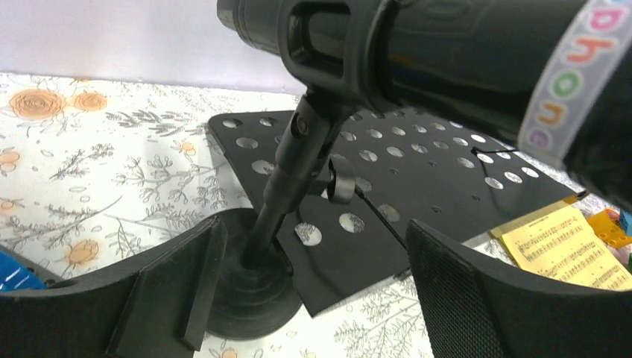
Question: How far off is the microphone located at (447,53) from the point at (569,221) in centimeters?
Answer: Around 55.0 cm

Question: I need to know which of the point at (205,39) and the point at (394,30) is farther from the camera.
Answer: The point at (205,39)

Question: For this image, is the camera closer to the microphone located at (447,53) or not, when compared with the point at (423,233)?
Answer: Yes

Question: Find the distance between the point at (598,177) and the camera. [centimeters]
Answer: Around 6.0 cm

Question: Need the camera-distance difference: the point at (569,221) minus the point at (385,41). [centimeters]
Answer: Around 39.6 cm

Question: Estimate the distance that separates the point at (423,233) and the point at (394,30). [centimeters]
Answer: Around 7.4 cm

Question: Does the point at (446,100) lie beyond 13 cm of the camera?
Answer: No

